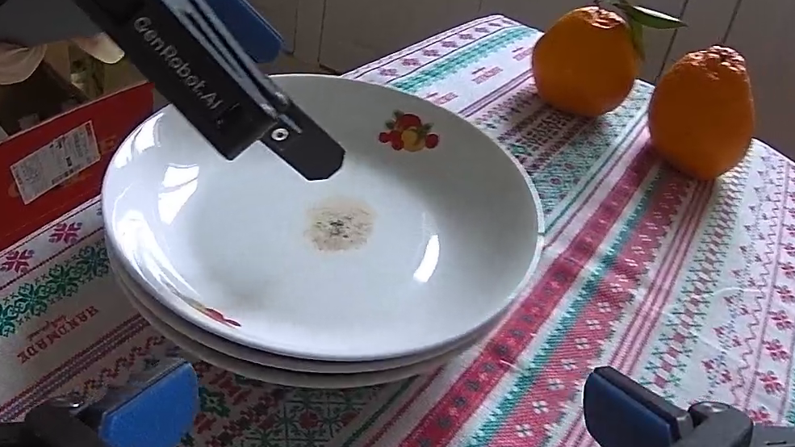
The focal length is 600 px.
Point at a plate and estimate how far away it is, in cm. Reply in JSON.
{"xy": [332, 240], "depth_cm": 25.9}
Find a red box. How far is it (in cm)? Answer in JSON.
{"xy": [35, 168], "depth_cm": 68.7}
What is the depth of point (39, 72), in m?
0.880
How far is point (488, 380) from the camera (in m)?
0.239
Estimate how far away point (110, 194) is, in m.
0.214
